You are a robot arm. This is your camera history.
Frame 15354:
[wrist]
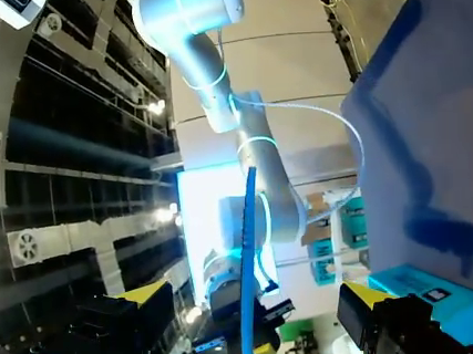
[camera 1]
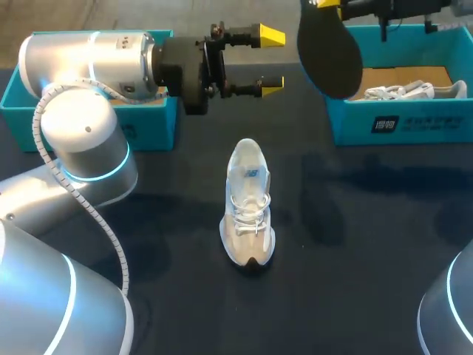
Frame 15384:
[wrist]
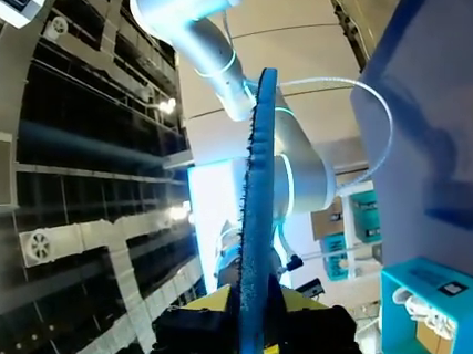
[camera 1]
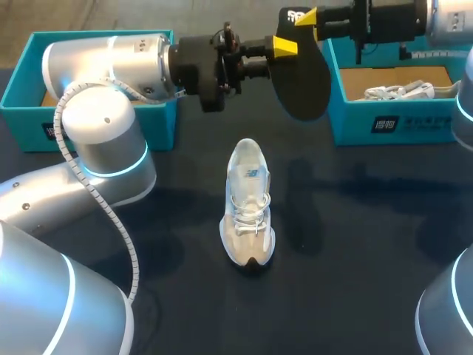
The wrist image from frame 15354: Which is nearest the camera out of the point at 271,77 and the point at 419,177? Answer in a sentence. It looks like the point at 419,177 is nearer.
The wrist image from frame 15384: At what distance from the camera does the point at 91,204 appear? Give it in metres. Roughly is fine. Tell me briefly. 3.9 m from the camera.
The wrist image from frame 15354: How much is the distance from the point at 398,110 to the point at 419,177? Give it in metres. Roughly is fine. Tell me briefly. 0.2 m or so.
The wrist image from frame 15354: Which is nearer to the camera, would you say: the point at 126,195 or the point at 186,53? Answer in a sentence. The point at 186,53 is closer.
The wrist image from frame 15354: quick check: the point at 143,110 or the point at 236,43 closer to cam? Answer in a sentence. That's the point at 236,43.
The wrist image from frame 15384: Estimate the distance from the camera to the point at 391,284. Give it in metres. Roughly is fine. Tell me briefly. 0.5 m from the camera.
